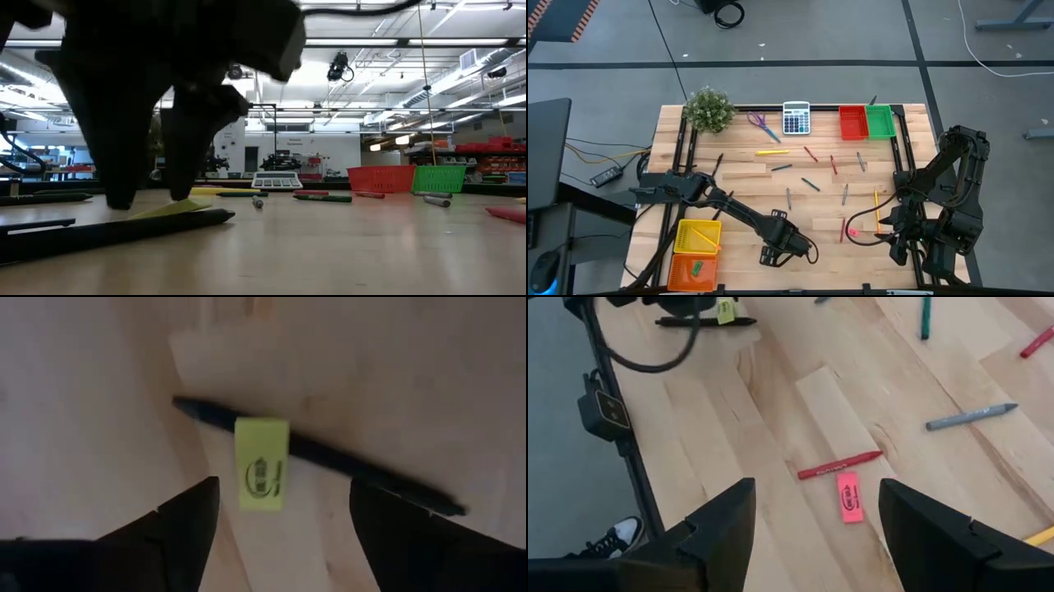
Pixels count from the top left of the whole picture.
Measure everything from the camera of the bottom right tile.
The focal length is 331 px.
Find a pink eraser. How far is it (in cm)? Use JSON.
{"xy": [851, 499], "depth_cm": 32.2}
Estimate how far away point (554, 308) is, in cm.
175.5
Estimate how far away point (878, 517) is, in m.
0.316
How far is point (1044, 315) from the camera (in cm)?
34.9
